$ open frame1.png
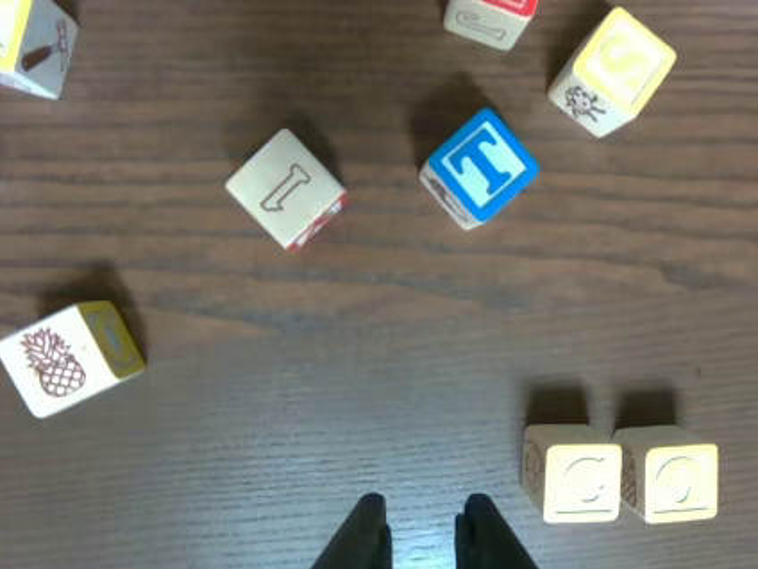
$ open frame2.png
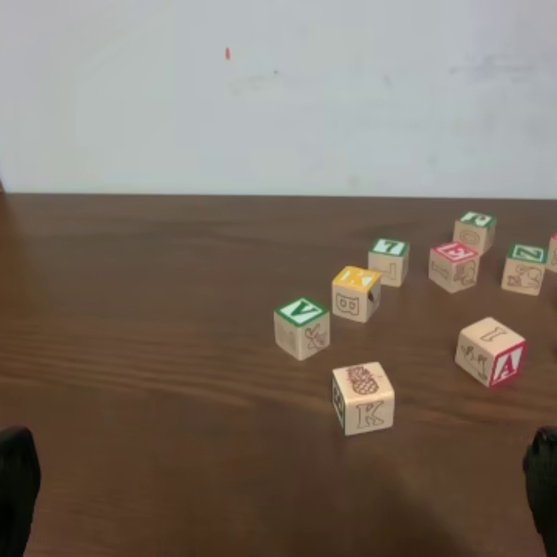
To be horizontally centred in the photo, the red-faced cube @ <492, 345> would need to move left.
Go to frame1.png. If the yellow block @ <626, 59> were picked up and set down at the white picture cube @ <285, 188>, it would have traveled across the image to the left.
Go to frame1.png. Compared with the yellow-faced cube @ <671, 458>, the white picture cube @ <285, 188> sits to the left in the photo.
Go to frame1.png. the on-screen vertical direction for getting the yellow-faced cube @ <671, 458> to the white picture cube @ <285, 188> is up
